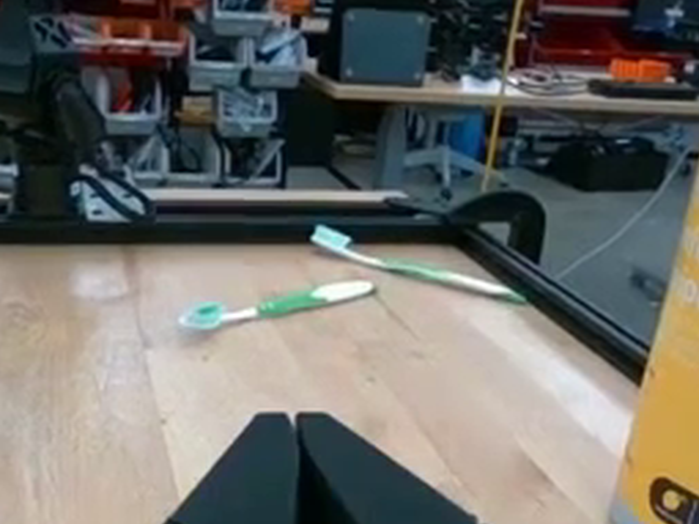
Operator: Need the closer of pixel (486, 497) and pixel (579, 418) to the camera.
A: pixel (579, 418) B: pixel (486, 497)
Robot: B: pixel (486, 497)
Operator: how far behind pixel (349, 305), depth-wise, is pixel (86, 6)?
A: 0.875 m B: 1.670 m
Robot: B: 1.670 m
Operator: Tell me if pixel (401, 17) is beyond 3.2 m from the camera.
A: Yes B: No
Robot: B: No
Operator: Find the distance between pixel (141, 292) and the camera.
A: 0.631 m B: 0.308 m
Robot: A: 0.631 m
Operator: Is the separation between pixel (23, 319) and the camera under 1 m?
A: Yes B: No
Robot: A: Yes
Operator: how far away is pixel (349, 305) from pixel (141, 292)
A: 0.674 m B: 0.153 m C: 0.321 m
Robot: B: 0.153 m
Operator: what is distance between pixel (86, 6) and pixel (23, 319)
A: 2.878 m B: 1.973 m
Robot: B: 1.973 m
